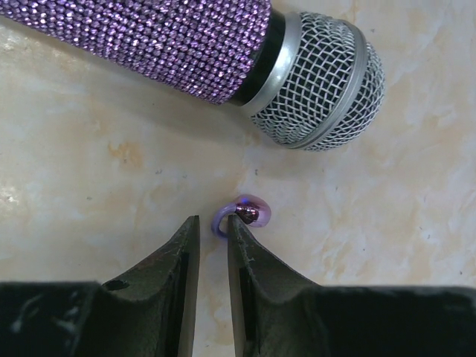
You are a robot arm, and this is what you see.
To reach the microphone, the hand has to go right.
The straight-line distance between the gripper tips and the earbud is 0.020 metres.
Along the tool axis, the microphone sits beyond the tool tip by 0.013 metres.
